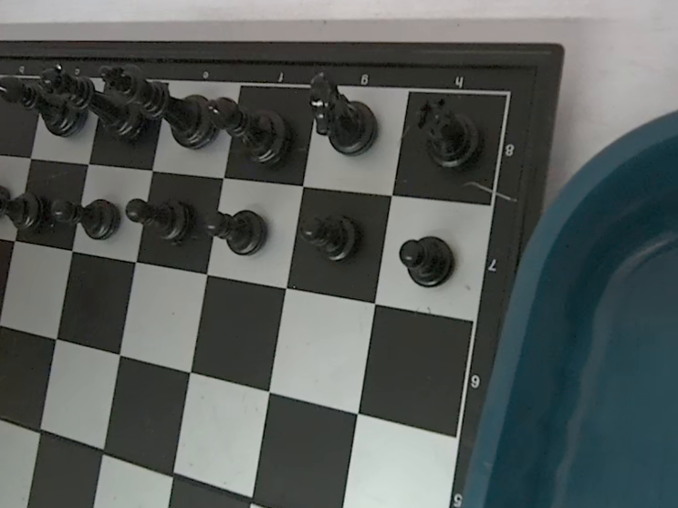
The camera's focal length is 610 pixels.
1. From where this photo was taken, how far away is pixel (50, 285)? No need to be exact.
0.28 meters
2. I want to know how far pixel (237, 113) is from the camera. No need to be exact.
0.21 meters
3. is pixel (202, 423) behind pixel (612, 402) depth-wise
yes
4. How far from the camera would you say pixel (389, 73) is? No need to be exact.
0.22 meters
